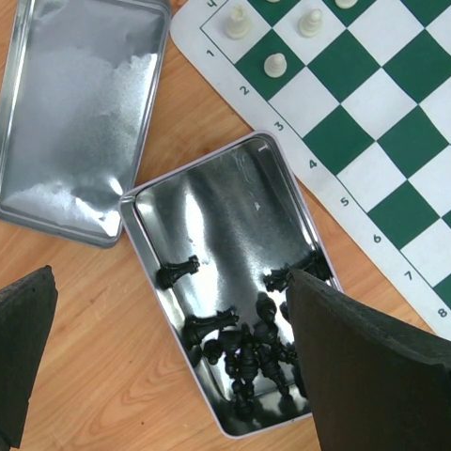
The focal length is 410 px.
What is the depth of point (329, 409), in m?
0.109
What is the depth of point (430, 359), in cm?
7.3
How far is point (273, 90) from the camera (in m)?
0.298
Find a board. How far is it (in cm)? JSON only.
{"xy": [412, 110], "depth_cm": 28.7}
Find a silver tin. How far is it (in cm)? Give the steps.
Pixel: (83, 69)
Endpoints: (0, 96), (147, 126)
Size in pixels = √((147 - 0)² + (126 - 96)²) = 150 px
Real size ≈ 12.1 cm
Distance = focal length · real size / size in pixels = 410 · 12.1 / 150 = 33.1 cm
